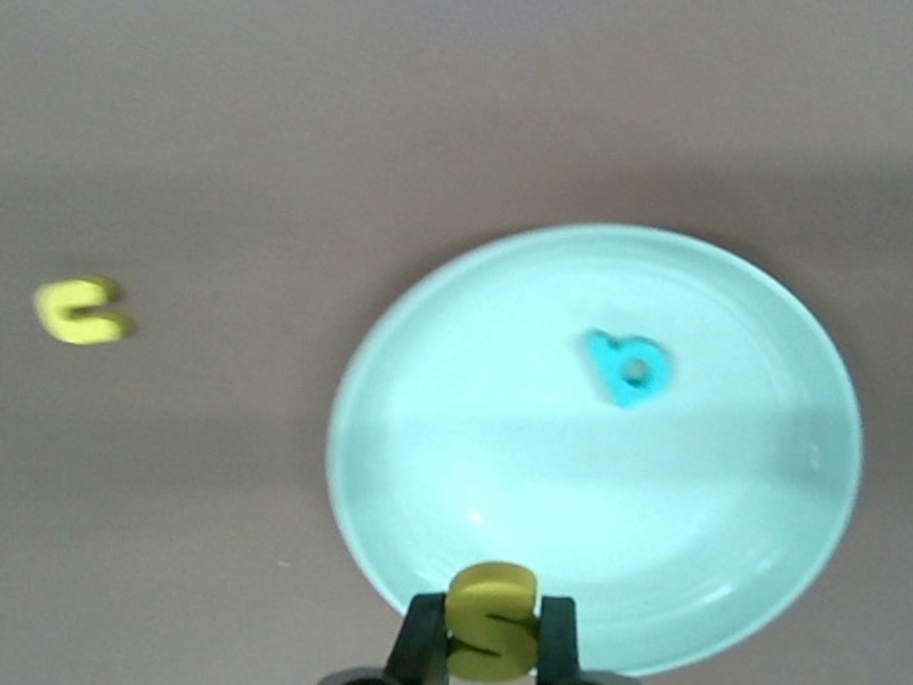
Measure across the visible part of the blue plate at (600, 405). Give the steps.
True size ≈ 19.4 cm
Edge pixels: (350, 366), (848, 515)
Size in the image = √((848 - 350)² + (515 - 366)²) = 520 px
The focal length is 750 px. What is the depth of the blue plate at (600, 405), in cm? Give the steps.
Depth = focal length × true size / size in the image = 750 × 19.4 / 520 = 28.0 cm
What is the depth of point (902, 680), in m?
0.358
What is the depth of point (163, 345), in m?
0.285
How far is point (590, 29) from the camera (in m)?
0.241
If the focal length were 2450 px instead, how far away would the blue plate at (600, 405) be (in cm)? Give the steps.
Depth = focal length × true size / size in the image = 2450 × 19.4 / 520 = 91.4 cm
